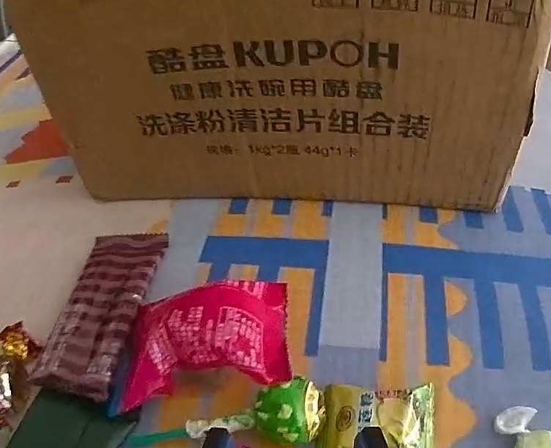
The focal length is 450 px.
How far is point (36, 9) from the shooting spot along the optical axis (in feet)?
0.54

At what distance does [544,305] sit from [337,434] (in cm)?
11.6

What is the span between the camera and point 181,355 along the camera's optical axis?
159 mm

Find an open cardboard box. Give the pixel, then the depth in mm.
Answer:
(288,64), 179 mm

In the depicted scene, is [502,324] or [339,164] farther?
[339,164]

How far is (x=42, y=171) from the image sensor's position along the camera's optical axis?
30.5 centimetres

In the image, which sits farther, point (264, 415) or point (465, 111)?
point (465, 111)

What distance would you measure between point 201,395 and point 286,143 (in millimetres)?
119

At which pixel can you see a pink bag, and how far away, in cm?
[215, 342], 15.2 cm

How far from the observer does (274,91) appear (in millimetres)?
190

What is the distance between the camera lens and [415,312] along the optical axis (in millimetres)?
186

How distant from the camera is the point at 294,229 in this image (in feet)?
0.75

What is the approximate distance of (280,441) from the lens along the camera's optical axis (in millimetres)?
139

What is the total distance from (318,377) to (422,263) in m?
0.08

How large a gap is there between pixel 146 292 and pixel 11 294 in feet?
0.29

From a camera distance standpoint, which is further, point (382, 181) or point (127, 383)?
point (382, 181)

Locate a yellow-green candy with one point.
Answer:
(376, 420)

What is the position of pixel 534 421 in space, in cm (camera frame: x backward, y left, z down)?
(-14.3, -10.2, 7.3)

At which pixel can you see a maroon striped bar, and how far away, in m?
(101, 324), 0.187 m

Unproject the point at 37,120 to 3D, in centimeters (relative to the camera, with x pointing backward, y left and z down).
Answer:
(-37.3, 21.9, -10.6)

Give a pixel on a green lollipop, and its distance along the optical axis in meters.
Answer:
[288,413], 0.138 meters

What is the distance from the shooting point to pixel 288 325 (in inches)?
7.41
